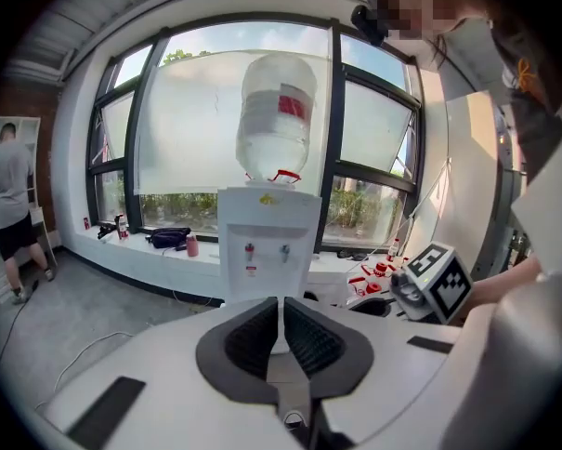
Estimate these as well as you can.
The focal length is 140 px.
how far between the red tap at pixel x=251, y=252 and the point at x=402, y=198
I need it in centimeters.
approximately 151.4cm

How far from the camera would you say the point at x=180, y=116 is? I need it in centimeters.
approximately 81.5cm

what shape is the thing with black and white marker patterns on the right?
roughly a cube

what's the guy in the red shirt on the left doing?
his shirt is grey, not red; he's standing facing away

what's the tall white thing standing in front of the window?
a water dispenser

For this photo, is the point at x=385, y=168 or the red tap at pixel x=251, y=252 closer to the camera?
the red tap at pixel x=251, y=252

